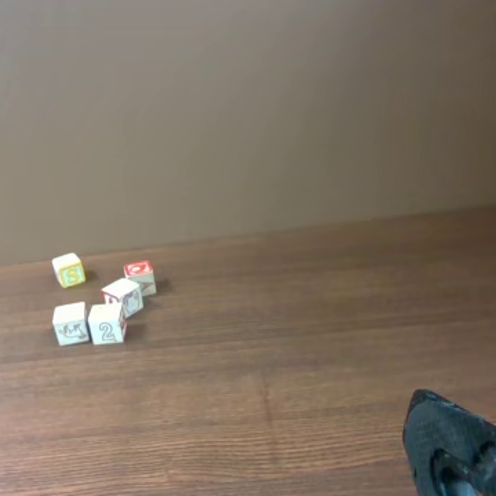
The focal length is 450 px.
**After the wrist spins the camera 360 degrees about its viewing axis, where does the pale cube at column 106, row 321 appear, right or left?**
Left

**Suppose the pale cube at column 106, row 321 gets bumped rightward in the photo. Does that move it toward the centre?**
Yes

